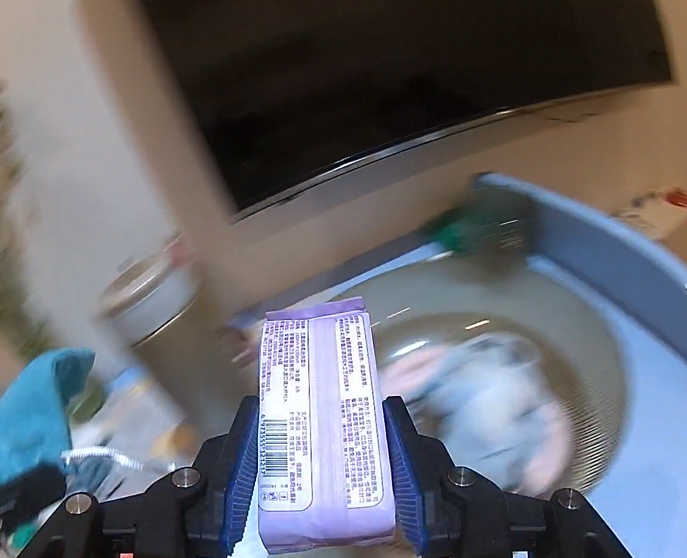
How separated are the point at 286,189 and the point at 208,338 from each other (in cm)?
21.1

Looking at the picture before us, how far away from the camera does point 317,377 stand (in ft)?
0.400

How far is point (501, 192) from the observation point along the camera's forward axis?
0.454 metres

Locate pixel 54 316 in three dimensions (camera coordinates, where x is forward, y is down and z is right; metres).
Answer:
(0.463, 0.050, -0.467)

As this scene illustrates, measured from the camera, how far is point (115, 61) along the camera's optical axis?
1.161 ft

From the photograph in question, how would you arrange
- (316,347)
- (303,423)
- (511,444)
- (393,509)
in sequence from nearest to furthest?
(393,509) < (303,423) < (316,347) < (511,444)

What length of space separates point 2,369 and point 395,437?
75.9 cm

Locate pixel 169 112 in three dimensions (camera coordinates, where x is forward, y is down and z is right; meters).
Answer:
(0.410, -0.224, -0.222)

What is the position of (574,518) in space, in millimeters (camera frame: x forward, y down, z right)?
(60, 53, 55)

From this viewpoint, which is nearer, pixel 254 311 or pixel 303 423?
pixel 303 423

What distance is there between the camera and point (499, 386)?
0.232 meters

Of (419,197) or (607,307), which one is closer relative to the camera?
(607,307)

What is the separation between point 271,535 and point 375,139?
0.400 meters

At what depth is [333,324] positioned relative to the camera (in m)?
0.140

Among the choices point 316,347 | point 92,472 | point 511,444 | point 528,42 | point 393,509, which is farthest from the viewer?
point 528,42

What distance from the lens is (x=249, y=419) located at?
0.333ft

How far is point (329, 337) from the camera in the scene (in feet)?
0.443

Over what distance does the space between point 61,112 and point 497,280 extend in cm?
58.1

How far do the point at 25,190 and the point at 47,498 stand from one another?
1.626 ft

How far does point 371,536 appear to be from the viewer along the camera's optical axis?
8.5 cm

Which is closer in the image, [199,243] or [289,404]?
[289,404]

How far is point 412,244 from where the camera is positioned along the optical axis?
0.553m

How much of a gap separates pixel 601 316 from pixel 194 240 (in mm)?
495
